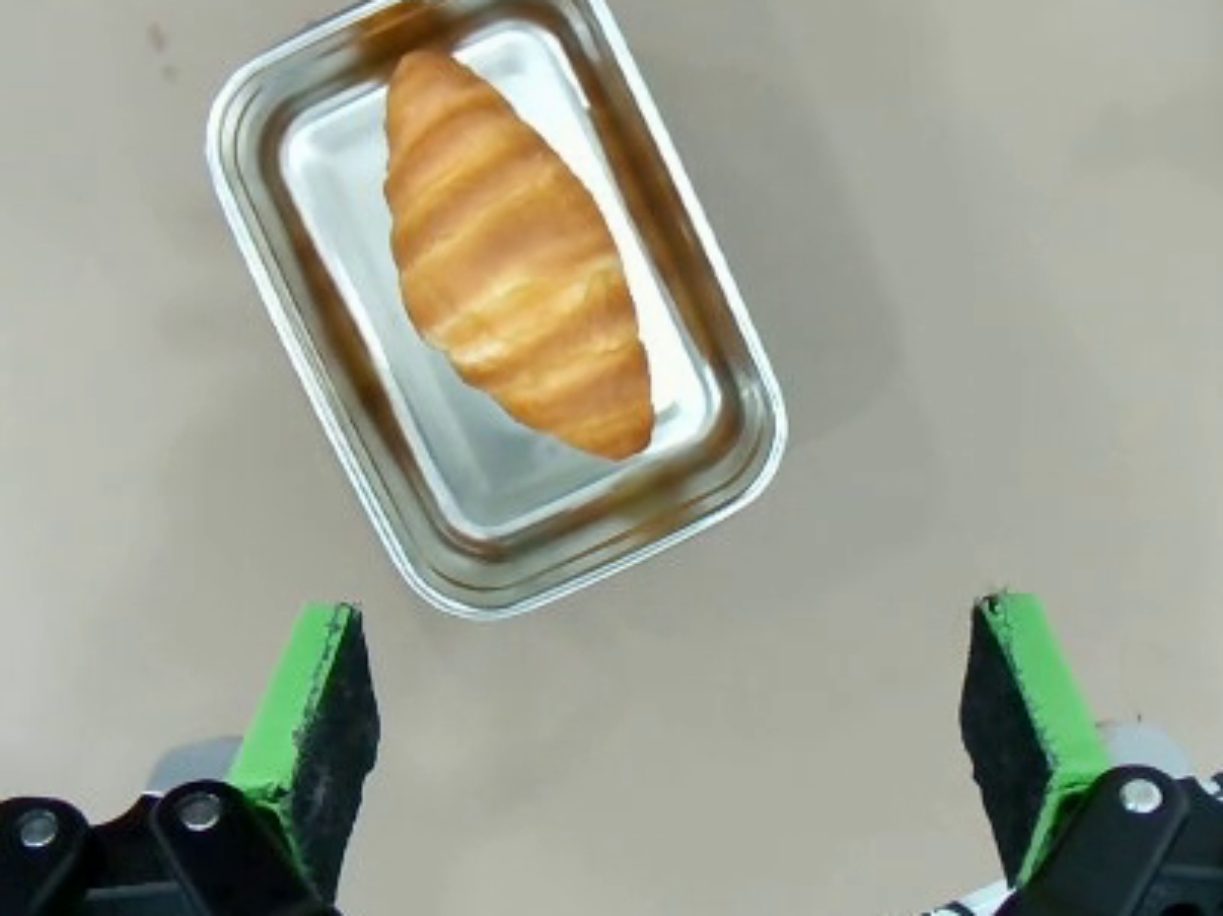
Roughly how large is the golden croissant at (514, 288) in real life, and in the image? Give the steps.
True size ≈ 13.1 cm
Edge pixels: (437, 54), (565, 441)
Size in pixels = sqrt((565 - 437)^2 + (441 - 54)^2) = 408 px
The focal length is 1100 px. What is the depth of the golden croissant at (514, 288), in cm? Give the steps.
Depth = focal length * true size / size in pixels = 1100 * 13.1 / 408 = 35.3 cm
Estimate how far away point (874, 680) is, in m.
0.399
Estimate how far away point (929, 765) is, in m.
0.405
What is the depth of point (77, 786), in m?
0.371
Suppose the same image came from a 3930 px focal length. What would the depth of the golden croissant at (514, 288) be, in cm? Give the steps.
Depth = focal length * true size / size in pixels = 3930 * 13.1 / 408 = 126.2 cm
